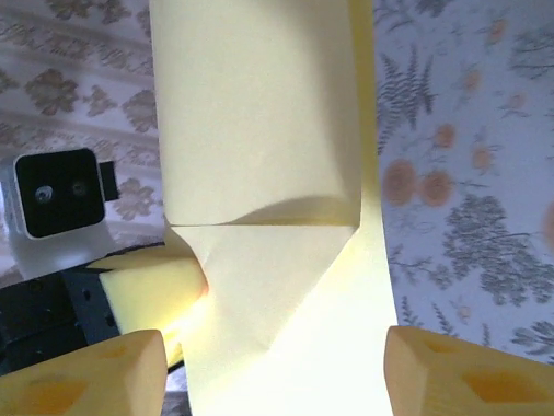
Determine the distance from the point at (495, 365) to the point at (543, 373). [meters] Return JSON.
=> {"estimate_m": 0.007}
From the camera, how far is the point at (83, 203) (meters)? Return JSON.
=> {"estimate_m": 0.222}
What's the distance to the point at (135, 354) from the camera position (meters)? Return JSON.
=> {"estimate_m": 0.078}
